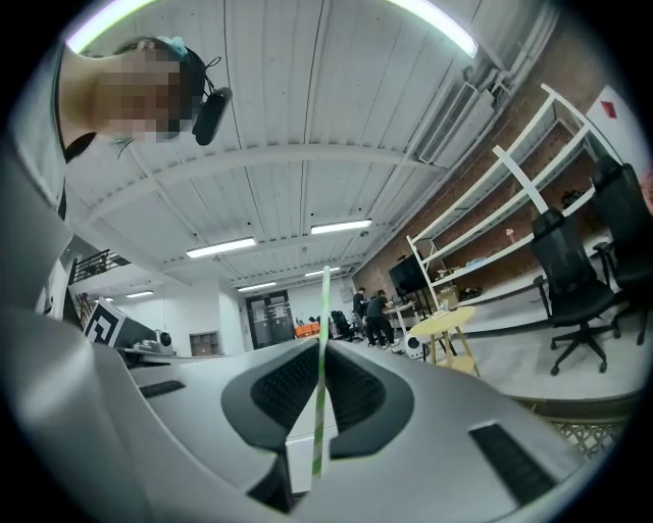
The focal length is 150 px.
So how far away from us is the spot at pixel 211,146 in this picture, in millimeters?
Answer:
1139 mm
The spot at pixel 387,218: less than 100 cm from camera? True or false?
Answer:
false
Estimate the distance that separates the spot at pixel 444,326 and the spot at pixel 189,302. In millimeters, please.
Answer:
5142 mm
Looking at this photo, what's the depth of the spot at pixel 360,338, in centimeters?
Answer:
419.3 cm
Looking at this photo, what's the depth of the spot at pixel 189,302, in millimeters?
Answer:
3269 mm
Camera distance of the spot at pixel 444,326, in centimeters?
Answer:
86.6 cm
